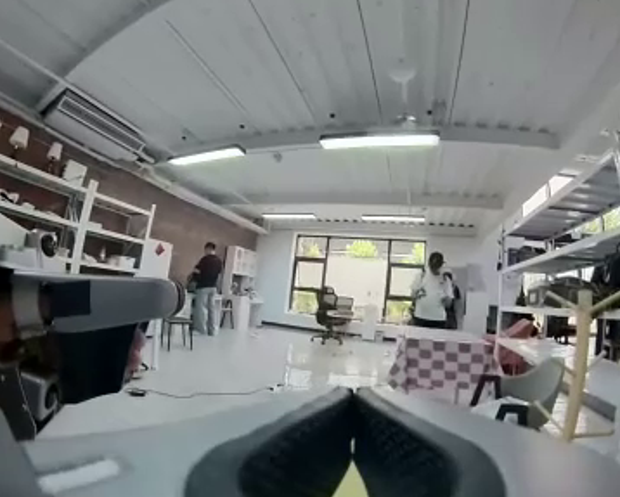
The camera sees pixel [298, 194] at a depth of 196.0 inches.
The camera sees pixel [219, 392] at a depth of 89.4 inches.
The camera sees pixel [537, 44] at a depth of 47.1 inches.
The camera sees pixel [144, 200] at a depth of 169.5 inches.
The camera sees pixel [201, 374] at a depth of 104.4 inches.
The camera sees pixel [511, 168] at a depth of 111.6 inches.
